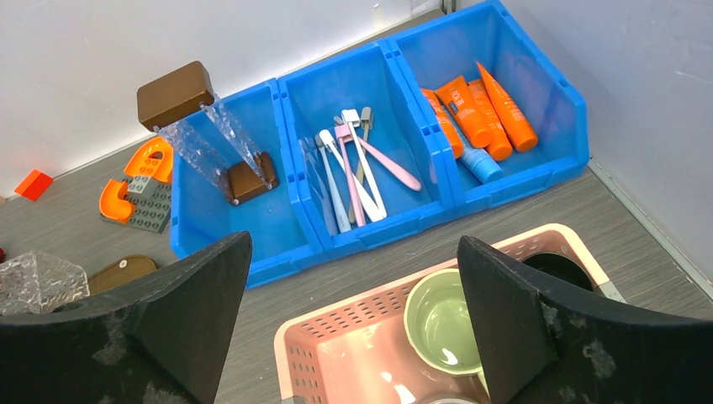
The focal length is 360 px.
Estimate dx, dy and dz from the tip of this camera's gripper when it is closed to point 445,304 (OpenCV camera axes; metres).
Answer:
(0.097, 0.093, 0.245)

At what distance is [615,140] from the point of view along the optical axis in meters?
0.432

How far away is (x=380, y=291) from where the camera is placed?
341mm

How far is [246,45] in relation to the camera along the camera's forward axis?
2.049 feet

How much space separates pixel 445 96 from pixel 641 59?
8.83 inches

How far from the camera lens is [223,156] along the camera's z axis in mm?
534

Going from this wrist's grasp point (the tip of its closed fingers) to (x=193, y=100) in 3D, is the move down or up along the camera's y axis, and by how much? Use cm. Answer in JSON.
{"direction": "up", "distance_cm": 12.3}

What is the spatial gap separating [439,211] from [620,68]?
0.246 m

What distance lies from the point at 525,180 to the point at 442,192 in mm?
93

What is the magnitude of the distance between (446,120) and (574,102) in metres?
0.145

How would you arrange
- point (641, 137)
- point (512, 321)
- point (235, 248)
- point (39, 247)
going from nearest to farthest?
point (512, 321), point (235, 248), point (641, 137), point (39, 247)

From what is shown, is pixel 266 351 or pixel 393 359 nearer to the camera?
pixel 393 359

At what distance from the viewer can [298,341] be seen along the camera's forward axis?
36.4 centimetres

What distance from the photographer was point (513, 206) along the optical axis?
17.33 inches

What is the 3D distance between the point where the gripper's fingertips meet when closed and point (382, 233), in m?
0.264

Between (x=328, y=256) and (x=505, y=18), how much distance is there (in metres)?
0.358

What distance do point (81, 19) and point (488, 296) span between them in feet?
2.164

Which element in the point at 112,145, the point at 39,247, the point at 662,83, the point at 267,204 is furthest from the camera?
the point at 112,145

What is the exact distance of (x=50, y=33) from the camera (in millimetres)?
514

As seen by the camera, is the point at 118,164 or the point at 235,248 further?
the point at 118,164

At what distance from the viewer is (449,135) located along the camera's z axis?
0.445 m

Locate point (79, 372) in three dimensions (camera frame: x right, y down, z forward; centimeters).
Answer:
(-4.7, 2.9, 6.1)

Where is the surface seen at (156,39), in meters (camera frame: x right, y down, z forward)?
(-0.318, -0.257, 0.568)

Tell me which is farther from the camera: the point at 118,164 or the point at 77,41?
the point at 118,164

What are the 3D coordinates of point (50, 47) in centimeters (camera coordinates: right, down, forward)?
(-45.1, -22.8, 52.7)

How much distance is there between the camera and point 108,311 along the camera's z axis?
2.80 inches

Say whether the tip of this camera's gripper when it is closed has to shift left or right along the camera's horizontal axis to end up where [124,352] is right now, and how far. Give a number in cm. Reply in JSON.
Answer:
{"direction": "left", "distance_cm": 4.4}
